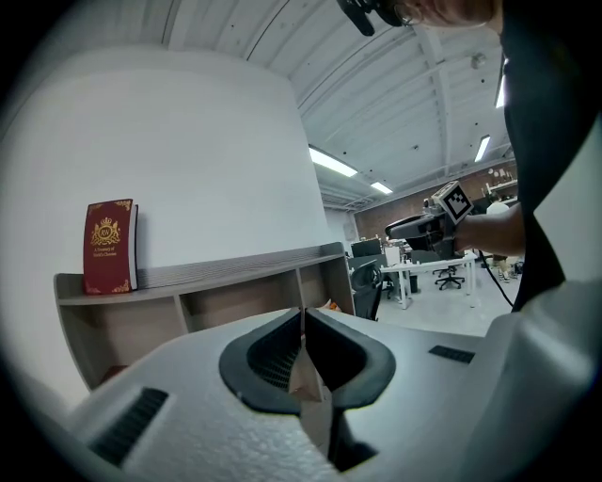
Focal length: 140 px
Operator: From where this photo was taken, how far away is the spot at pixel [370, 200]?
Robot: roughly 470 cm
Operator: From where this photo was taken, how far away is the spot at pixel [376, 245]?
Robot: roughly 247 cm
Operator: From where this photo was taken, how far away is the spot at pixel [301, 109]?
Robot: roughly 136 cm
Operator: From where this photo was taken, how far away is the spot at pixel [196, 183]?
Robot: roughly 39 cm
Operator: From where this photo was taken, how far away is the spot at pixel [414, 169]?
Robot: roughly 301 cm
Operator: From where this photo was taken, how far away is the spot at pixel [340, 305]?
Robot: roughly 61 cm
